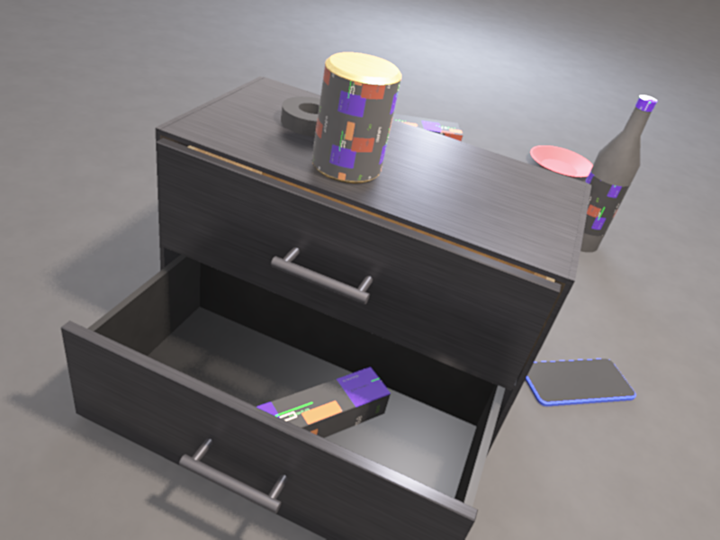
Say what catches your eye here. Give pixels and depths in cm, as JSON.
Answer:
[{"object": "can", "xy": [355, 116], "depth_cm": 55.0}, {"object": "plate", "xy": [562, 161], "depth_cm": 148.8}, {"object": "bottle", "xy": [614, 175], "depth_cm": 105.6}, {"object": "phone", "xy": [578, 382], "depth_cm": 84.2}]

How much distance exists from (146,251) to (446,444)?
0.544 meters

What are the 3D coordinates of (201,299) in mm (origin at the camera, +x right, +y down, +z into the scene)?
(-222, 41, 819)

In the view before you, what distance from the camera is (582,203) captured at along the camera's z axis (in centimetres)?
65.2

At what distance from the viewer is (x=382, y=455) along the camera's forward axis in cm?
68.4

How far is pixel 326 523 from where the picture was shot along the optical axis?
1.897ft

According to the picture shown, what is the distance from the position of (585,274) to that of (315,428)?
65.6 centimetres

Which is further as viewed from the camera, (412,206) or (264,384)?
(264,384)

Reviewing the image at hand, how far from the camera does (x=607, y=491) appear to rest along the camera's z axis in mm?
710

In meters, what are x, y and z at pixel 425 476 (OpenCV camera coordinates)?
(0.075, 0.237, 0.671)

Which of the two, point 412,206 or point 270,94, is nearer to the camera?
point 412,206

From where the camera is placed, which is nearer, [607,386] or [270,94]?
[270,94]

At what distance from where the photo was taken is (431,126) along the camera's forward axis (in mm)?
1353

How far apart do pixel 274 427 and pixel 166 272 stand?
27.7cm

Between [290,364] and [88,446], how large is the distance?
0.253 metres

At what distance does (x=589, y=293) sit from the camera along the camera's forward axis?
1042 millimetres

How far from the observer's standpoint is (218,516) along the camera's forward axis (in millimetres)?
601

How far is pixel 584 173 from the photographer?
143.2 cm
